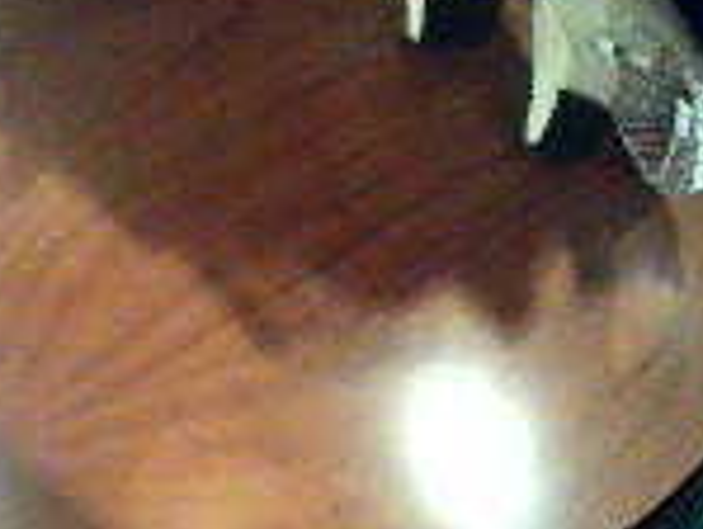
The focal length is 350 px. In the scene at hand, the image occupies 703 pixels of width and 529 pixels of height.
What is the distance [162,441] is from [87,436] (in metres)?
0.025

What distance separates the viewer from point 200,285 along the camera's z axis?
7.4 centimetres

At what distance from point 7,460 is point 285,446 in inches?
3.86

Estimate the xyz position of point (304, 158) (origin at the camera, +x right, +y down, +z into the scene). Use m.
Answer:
(-0.008, -0.022, 0.076)

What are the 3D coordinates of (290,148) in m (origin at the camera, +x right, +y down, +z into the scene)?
(-0.011, -0.024, 0.076)

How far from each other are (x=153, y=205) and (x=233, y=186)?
1.8 cm

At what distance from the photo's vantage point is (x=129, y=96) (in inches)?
2.68

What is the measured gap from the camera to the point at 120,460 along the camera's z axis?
0.240 feet

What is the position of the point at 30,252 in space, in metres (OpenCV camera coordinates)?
(-0.076, -0.008, 0.065)

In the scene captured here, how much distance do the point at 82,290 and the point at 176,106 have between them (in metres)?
0.049

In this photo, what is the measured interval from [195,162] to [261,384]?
52mm

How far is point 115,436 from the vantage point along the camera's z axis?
7.2 cm

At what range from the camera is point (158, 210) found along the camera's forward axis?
2.79 inches

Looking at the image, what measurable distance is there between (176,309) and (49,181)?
46 mm

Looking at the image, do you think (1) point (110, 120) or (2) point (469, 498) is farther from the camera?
(2) point (469, 498)

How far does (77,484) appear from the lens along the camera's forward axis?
0.071 m

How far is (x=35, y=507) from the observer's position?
68 mm

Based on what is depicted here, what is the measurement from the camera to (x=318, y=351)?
0.264 ft

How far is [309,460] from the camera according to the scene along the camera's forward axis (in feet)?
0.272

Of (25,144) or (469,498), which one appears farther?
(469,498)
